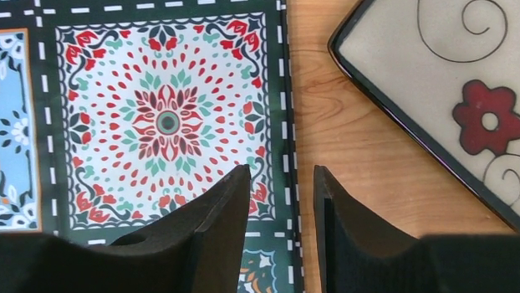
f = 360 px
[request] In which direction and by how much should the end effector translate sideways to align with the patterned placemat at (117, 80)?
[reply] Around 8.4 centimetres to the left.
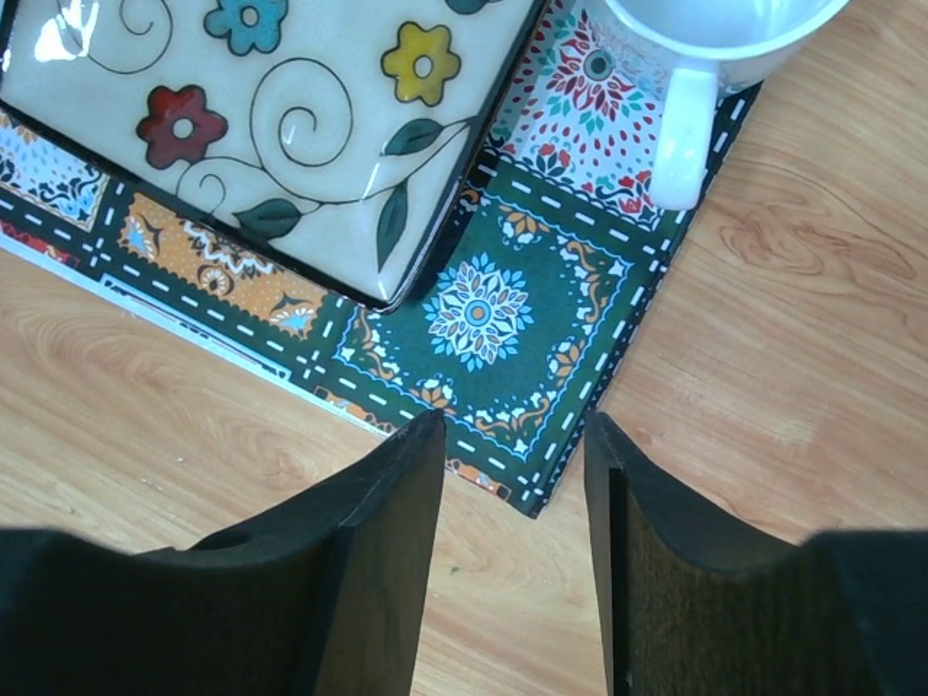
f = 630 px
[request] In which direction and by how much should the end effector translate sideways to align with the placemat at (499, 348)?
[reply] Around 1.2 centimetres to the left.
